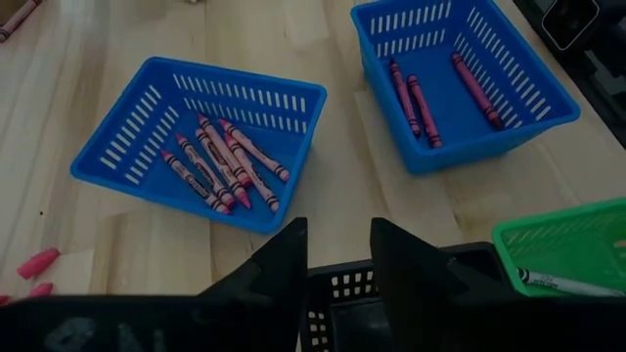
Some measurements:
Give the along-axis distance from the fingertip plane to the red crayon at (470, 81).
Roughly 7.7 in.
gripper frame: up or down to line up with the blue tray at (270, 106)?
Go up.
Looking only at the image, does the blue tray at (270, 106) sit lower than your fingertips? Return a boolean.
False.
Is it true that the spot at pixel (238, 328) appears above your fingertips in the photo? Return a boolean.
False.
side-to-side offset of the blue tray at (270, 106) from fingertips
Just about 1.8 in left.
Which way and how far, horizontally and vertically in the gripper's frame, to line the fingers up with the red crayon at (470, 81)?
Go 5.0 in right and 1.6 in up.
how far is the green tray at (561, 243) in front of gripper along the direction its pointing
The green tray at (561, 243): 3.4 in.
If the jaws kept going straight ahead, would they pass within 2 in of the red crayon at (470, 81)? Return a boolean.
false
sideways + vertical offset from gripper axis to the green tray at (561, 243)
Go 6.1 in right and 2.3 in down.
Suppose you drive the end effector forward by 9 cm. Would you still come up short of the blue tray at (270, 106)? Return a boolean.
true
